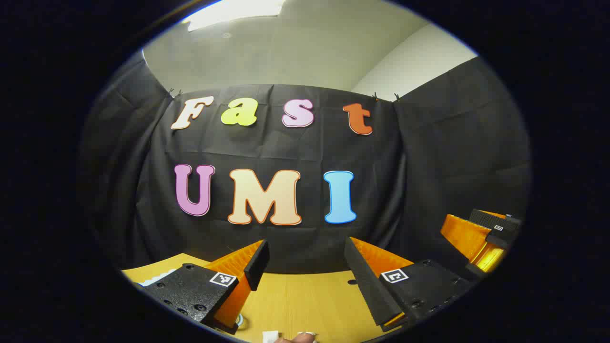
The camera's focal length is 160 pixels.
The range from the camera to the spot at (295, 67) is 184.6 cm.
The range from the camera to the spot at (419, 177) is 70.5 cm.
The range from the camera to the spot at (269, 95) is 85.5 cm.
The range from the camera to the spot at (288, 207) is 71.2 cm.
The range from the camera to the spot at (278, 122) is 82.9 cm.
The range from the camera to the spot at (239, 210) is 67.1 cm.
